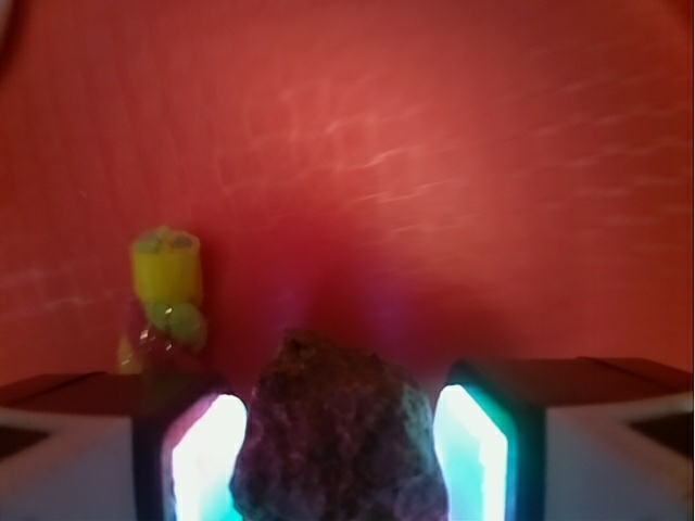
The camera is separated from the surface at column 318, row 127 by 8.8 cm.
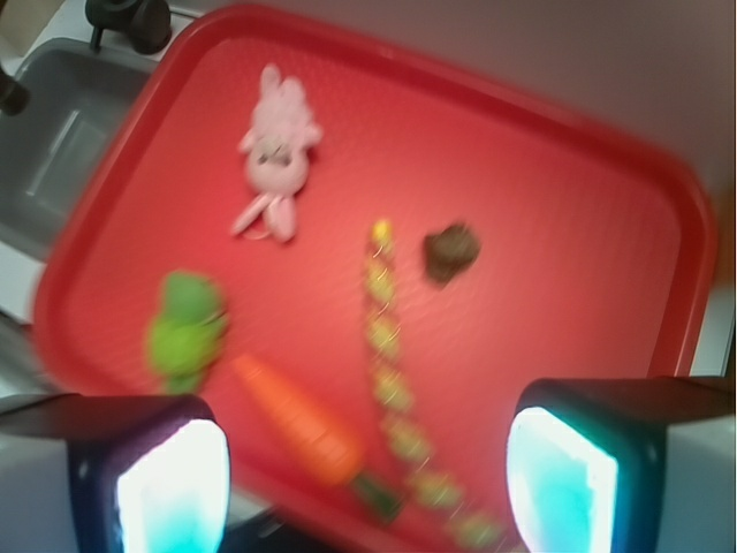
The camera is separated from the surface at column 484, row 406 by 24.0 cm.
